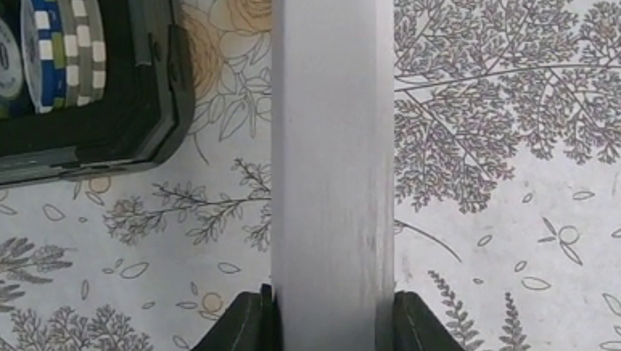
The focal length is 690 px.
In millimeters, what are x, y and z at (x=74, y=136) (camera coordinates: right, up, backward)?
(-71, 12, -214)

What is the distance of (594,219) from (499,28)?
0.077 meters

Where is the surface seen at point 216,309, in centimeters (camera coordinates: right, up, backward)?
(-3.5, -5.0, -25.7)

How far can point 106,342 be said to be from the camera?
0.262 m

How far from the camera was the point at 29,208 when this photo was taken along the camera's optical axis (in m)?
0.270

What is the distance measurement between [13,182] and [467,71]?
0.546ft

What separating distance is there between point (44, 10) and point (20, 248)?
0.344ft

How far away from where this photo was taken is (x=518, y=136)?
0.246 metres

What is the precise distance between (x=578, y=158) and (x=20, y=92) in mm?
189

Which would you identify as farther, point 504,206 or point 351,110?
point 504,206

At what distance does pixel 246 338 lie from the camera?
0.109 meters

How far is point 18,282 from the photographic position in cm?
26.8

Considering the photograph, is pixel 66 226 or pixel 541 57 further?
pixel 66 226

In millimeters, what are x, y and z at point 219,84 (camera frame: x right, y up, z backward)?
(-33, 34, -263)

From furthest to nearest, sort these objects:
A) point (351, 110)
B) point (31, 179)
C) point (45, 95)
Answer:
point (31, 179) → point (45, 95) → point (351, 110)

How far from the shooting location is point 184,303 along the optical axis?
0.259 m

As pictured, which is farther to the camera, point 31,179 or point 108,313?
point 108,313

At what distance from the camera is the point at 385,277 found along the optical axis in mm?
127

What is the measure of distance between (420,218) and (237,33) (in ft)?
0.317

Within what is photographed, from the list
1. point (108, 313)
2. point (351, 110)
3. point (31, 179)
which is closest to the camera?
point (351, 110)

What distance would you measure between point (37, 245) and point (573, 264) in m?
0.200

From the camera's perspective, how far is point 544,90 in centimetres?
24.6

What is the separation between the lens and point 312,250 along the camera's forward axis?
4.97 inches
